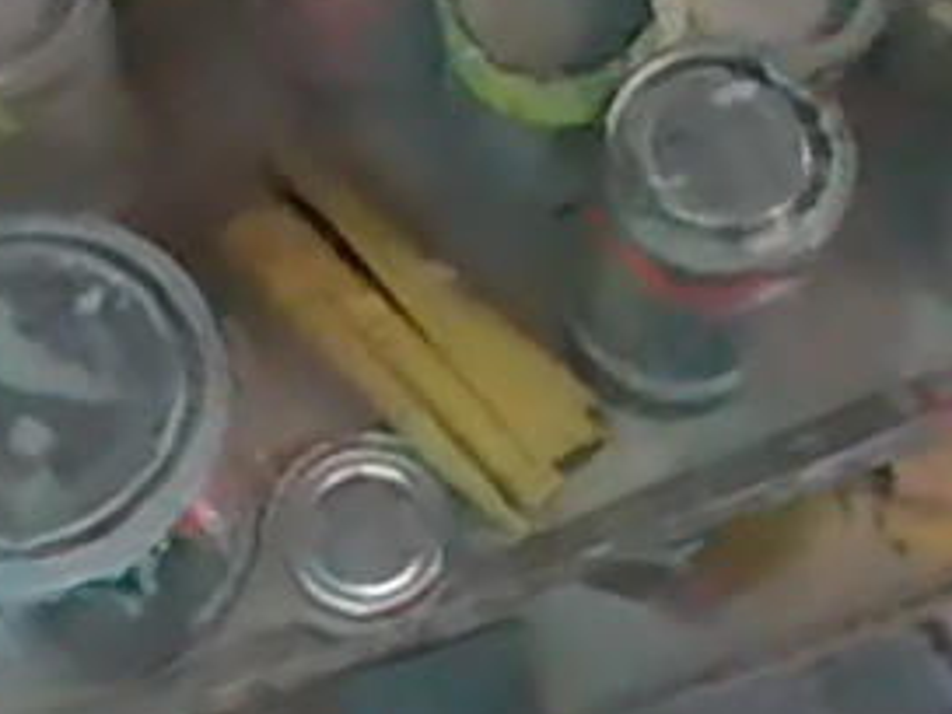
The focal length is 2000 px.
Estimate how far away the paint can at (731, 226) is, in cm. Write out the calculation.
Edges: (708, 43), (708, 407)
Actual span ≈ 11.2 cm
Span in pixels = 407 - 43 = 364 px
Distance from the camera = focal length · actual span / span in pixels = 2000 · 11.2 / 364 = 61.5 cm
